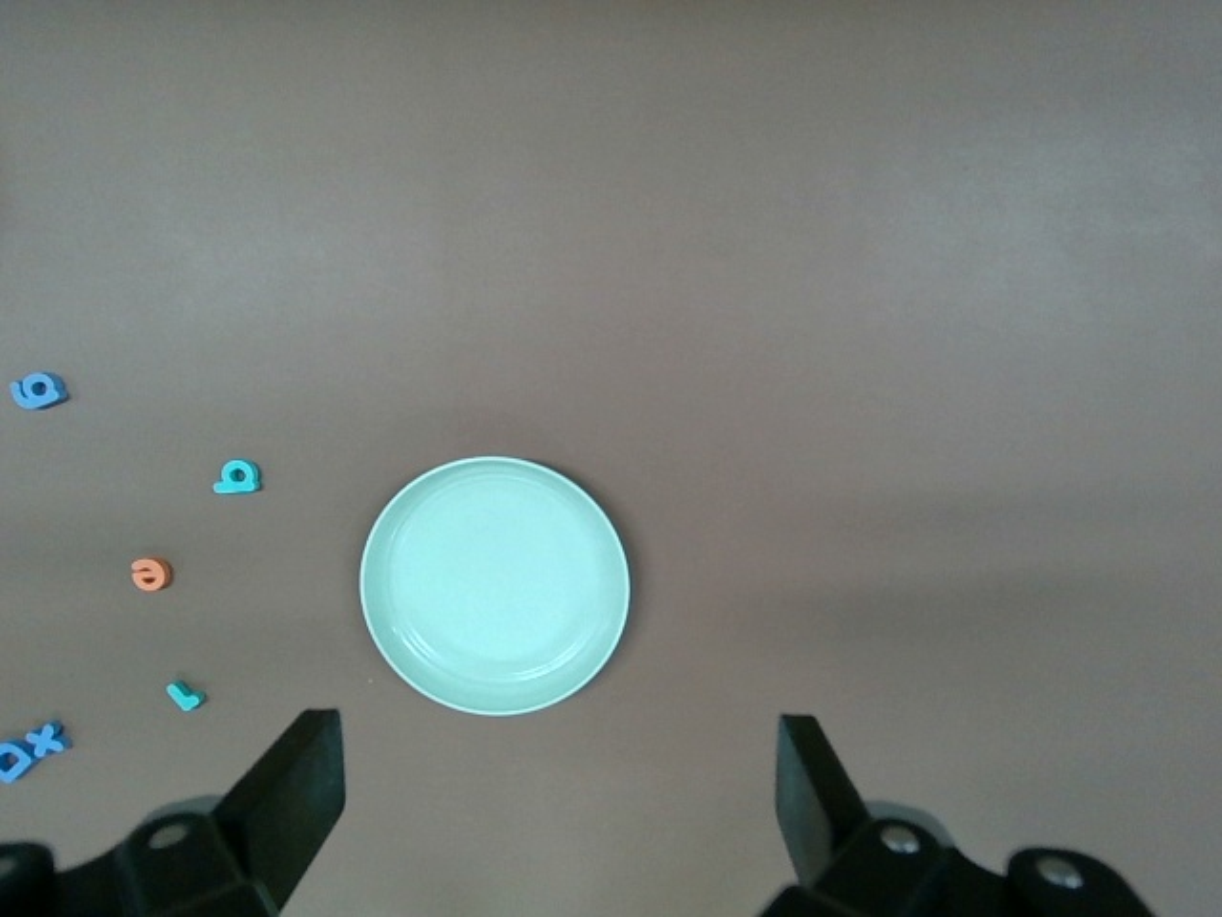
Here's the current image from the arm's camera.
Input: Width across the green plate, please. In meters, please.
Output: about 0.201 m
Input: Depth estimate for the green plate, please. In meters, please.
Output: about 0.566 m
